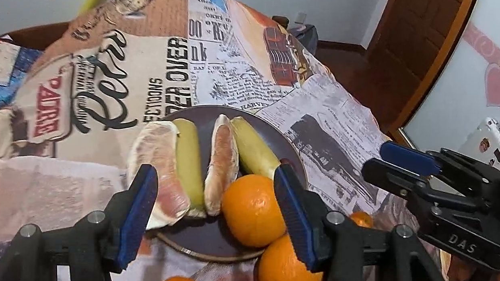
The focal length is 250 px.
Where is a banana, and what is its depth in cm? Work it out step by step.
Position in the image: (257, 158)
Opposite edges: (239, 159), (263, 140)
Span in the image = √((263 - 239)² + (159 - 140)²) = 31 px
True span ≈ 3.4 cm
Distance from the camera = focal length · true span / span in the image = 250 · 3.4 / 31 = 27.4 cm
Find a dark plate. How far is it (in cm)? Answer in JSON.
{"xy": [206, 240], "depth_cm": 20.7}
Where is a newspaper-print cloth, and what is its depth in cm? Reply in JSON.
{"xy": [146, 56], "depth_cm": 45.7}
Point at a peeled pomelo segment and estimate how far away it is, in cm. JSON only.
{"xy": [155, 145], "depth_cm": 23.8}
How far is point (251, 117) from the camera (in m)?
0.323
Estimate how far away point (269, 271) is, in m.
0.163
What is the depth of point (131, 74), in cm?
42.0
